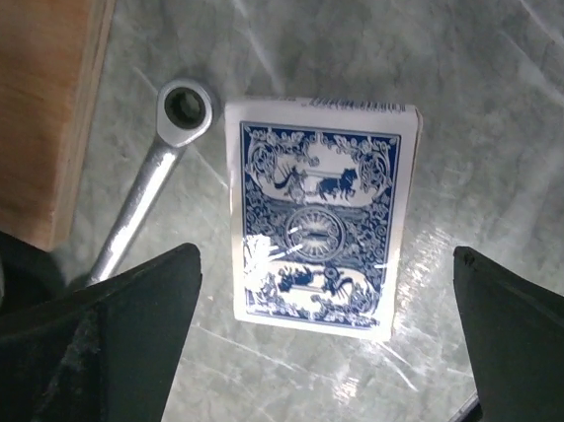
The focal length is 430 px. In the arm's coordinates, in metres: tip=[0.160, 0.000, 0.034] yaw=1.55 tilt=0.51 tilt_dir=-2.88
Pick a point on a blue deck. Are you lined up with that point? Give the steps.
Blue deck: at (320, 227)
Spot straight below the gripper: (330, 240)
Gap right in the picture ≈ -0.004 m
Gap up in the picture ≈ 0.005 m
Picture right, in the arm's axes = (cos(yaw), sin(yaw)) = (cos(1.55), sin(1.55)) = (0.021, 1.000)
Picture up, in the arm's axes = (-sin(yaw), cos(yaw)) = (-1.000, 0.021)
Move = gap right × picture right + gap up × picture up = -0.004 × (0.021, 1.000) + 0.005 × (-1.000, 0.021) = (-0.005, -0.004) m
New position = tip + move = (0.160, 0.000) + (-0.005, -0.004) = (0.155, -0.004) m
Length of the move = √((-0.005)² + (-0.004)²) = 0.006 m
Lined up (within 0.02 m)? 0.006 < 0.02, so yes
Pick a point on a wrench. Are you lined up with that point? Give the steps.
Wrench: at (147, 187)
Spot straight below the gripper: (330, 240)
Gap right in the picture ≈ -0.081 m
Gap up in the picture ≈ 0.010 m
Picture right, in the arm's axes = (cos(yaw), sin(yaw)) = (cos(1.55), sin(1.55)) = (0.021, 1.000)
Picture up, in the arm's axes = (-sin(yaw), cos(yaw)) = (-1.000, 0.021)
Move = gap right × picture right + gap up × picture up = -0.081 × (0.021, 1.000) + 0.010 × (-1.000, 0.021) = (-0.012, -0.081) m
New position = tip + move = (0.160, 0.000) + (-0.012, -0.081) = (0.148, -0.081) m
Length of the move = √((-0.012)² + (-0.081)²) = 0.082 m
Lined up (within 0.02 m)? 0.082 ≥ 0.02, so no
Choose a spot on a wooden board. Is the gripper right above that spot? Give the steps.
Wooden board: at (4, 84)
Spot straight below the gripper: (330, 240)
Gap right in the picture ≈ -0.123 m
Gap up in the picture ≈ 0.053 m
Picture right, in the arm's axes = (cos(yaw), sin(yaw)) = (cos(1.55), sin(1.55)) = (0.021, 1.000)
Picture up, in the arm's axes = (-sin(yaw), cos(yaw)) = (-1.000, 0.021)
Move = gap right × picture right + gap up × picture up = -0.123 × (0.021, 1.000) + 0.053 × (-1.000, 0.021) = (-0.056, -0.122) m
New position = tip + move = (0.160, 0.000) + (-0.056, -0.122) = (0.104, -0.122) m
Length of the move = √((-0.056)² + (-0.122)²) = 0.134 m
Lined up (within 0.02 m)? 0.134 ≥ 0.02, so no
